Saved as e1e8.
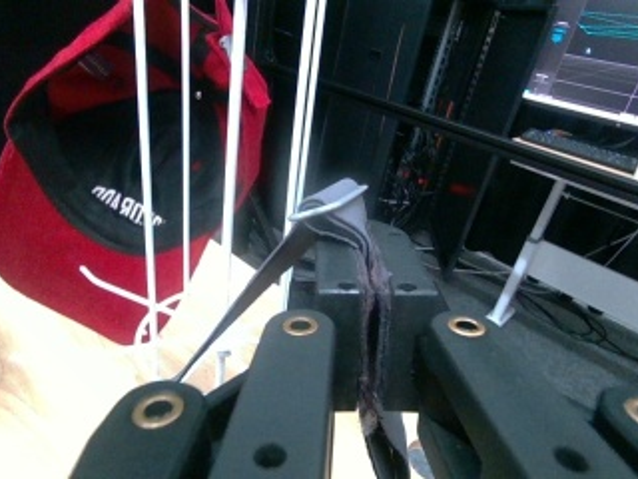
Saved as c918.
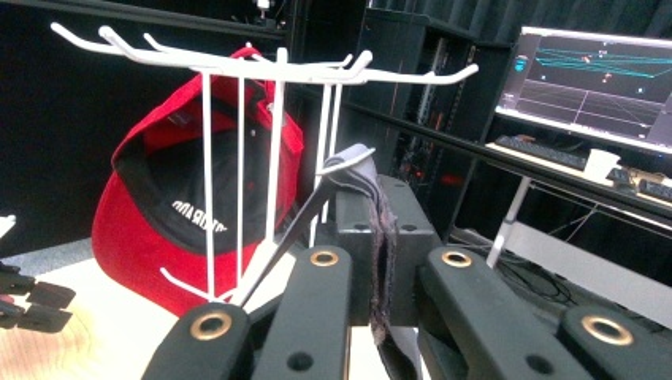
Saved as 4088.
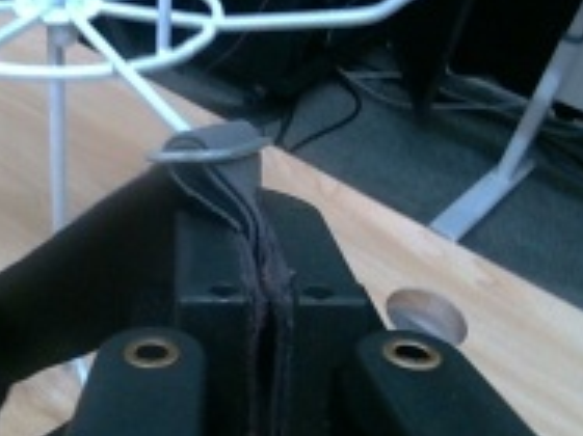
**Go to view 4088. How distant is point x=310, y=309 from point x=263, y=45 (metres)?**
1.685 meters

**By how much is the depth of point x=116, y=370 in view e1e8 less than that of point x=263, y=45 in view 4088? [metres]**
1.233 meters

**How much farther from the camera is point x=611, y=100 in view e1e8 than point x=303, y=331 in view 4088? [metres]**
1.204 meters

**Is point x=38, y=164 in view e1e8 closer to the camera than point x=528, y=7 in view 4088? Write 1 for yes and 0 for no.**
1

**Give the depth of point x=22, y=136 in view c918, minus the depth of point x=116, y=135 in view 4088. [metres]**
0.583 meters

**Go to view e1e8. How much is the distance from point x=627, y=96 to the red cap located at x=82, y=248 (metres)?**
1.481 meters

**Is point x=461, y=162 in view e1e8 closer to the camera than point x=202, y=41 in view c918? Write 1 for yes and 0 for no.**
0

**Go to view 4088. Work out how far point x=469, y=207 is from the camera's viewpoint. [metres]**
1.597 meters

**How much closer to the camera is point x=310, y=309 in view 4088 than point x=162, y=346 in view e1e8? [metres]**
0.433 meters

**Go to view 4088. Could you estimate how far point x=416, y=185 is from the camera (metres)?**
1.675 meters

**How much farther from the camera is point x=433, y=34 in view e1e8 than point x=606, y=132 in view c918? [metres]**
0.643 meters

